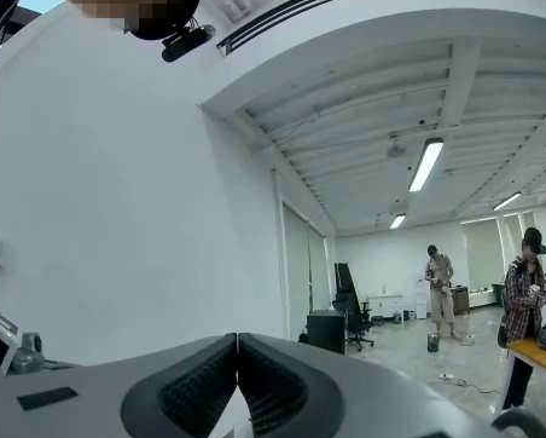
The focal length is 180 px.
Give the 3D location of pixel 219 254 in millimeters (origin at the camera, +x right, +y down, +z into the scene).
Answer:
(-315, 209, 1028)

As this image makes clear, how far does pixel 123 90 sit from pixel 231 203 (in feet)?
3.036

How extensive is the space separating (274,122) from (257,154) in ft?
1.155

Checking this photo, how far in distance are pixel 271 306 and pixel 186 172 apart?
1.233 metres

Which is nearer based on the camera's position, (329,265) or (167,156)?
(167,156)

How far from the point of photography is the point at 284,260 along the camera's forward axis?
1822mm

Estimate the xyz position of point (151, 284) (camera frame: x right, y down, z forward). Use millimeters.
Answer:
(-491, 262, 606)

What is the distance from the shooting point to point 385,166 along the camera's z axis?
8.202 ft

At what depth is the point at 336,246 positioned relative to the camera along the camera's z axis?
5.201 metres

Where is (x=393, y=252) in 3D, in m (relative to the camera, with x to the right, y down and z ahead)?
(3.275, 0.799, 4.598)

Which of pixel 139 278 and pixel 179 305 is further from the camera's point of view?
pixel 179 305

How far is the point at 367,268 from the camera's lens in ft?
15.436

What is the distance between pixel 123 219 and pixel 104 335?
0.444 metres

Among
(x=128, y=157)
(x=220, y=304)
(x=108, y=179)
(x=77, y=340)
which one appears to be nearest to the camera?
(x=77, y=340)

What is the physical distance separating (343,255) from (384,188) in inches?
97.43

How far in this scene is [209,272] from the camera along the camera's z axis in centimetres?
92.2

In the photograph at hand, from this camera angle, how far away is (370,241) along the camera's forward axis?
16.032 ft

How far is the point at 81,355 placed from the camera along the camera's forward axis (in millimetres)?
283

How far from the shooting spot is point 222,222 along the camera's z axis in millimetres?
1122

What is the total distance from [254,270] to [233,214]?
449 mm

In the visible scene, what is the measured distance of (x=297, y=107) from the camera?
1582mm

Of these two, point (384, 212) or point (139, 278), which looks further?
point (384, 212)

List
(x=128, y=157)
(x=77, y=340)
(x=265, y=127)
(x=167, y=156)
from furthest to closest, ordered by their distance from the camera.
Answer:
(x=265, y=127) → (x=167, y=156) → (x=128, y=157) → (x=77, y=340)
